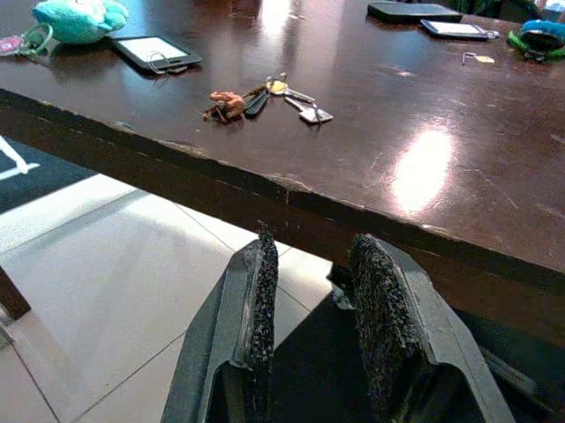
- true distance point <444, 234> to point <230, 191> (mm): 130
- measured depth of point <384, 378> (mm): 78
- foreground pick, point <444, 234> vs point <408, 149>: point <444, 234>
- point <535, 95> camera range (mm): 349
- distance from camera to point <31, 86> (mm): 287
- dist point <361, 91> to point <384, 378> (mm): 289
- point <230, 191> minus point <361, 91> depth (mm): -89
